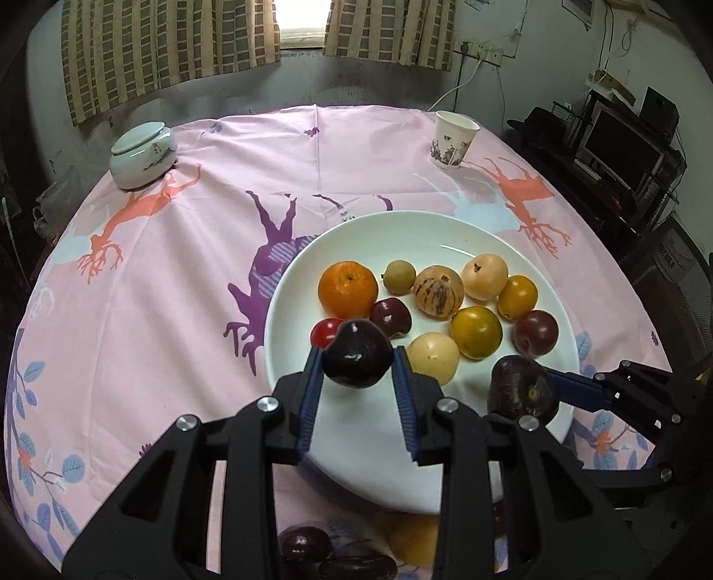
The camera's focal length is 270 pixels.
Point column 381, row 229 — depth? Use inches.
9.9 inches.
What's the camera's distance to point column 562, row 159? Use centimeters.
77.7 centimeters.
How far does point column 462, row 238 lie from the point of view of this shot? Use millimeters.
260 millimeters.
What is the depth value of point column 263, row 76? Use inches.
29.4 inches.
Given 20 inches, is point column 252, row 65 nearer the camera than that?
No.
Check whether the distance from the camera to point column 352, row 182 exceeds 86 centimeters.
No.
